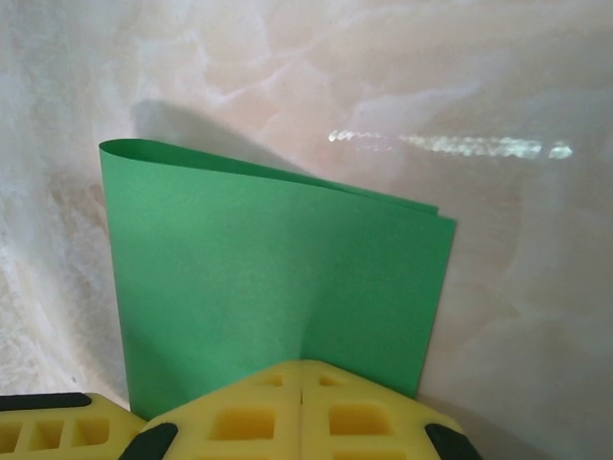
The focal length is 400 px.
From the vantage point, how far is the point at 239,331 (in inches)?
3.90

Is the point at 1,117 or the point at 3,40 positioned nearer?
the point at 3,40

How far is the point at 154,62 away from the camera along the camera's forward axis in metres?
0.102

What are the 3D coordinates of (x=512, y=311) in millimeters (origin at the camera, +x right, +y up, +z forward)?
(32, -13, 62)

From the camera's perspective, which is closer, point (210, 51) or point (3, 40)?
point (210, 51)

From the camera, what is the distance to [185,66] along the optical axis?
0.095 meters

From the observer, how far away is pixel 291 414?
0.066 m

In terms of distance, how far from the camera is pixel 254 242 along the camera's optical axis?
89 millimetres

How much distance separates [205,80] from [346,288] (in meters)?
0.058

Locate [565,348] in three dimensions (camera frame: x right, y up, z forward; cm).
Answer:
(3.9, -1.8, 5.9)

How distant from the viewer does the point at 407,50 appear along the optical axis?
0.063m

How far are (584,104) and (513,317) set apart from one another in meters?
0.032

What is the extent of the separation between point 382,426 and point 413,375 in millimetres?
11

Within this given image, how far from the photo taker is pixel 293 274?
0.279 ft

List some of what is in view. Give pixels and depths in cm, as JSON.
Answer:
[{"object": "paper", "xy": [266, 262], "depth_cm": 8.8}]

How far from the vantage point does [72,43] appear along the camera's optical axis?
0.124 meters

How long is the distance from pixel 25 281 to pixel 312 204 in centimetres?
20.8

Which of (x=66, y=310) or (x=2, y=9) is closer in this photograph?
(x=2, y=9)
